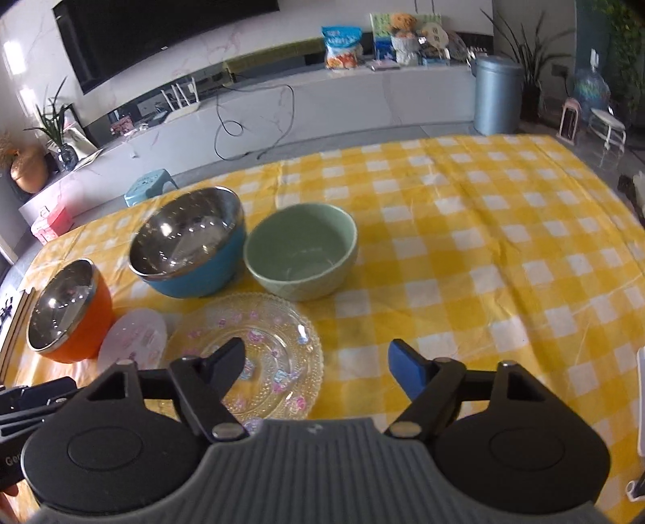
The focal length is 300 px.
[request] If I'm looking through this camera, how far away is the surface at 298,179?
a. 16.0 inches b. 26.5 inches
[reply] a. 16.0 inches
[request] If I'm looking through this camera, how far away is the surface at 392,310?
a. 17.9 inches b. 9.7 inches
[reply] b. 9.7 inches
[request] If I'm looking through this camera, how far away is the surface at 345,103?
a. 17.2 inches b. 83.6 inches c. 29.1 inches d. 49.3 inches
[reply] d. 49.3 inches
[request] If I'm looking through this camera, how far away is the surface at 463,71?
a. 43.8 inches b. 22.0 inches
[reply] a. 43.8 inches
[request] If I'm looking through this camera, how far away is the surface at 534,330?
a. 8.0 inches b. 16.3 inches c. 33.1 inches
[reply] a. 8.0 inches
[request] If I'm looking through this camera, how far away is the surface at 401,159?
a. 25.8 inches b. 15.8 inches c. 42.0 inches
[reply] b. 15.8 inches
